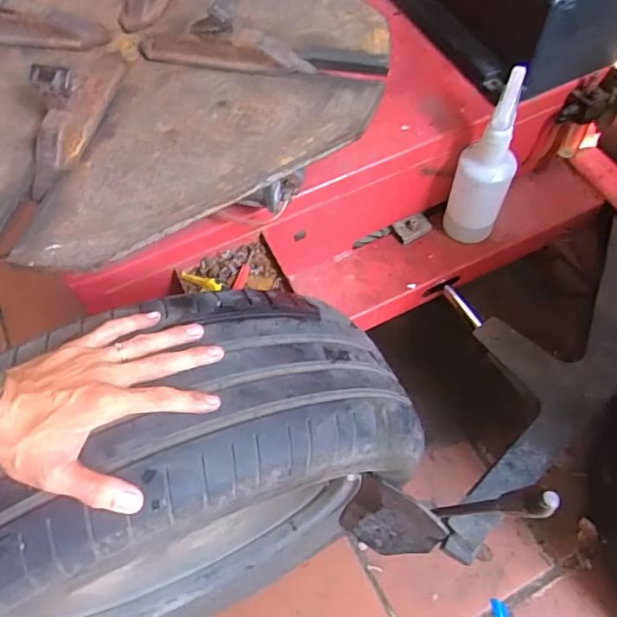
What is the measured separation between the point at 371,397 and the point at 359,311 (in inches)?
13.47

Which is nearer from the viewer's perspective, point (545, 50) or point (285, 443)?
point (285, 443)

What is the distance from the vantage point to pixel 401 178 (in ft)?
2.774

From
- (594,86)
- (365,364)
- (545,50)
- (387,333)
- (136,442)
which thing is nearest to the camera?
(136,442)

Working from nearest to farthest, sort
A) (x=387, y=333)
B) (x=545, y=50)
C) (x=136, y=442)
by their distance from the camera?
(x=136, y=442) < (x=545, y=50) < (x=387, y=333)

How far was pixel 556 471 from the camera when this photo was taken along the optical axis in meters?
1.092

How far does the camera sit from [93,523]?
1.334 ft

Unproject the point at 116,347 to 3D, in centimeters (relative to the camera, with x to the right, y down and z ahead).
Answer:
(-16.7, 3.4, 45.8)

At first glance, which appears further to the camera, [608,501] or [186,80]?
[608,501]

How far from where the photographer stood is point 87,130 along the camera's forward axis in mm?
590

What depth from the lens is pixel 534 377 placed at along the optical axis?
82.9cm

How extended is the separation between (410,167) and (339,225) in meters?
0.146

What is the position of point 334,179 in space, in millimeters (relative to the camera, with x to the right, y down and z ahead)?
(39, -193, 790)

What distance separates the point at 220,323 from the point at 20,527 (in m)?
0.234

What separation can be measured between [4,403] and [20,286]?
1225mm

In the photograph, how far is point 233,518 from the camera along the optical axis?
3.024ft

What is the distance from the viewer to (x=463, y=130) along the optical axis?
2.736 feet

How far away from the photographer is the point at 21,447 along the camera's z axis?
39.3cm

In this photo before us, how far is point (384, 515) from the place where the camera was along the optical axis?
2.639 ft

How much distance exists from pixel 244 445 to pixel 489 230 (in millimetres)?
673

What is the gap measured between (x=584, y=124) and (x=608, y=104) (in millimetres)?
57

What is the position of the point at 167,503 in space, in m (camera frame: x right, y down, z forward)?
(-0.113, 0.156, 0.422)
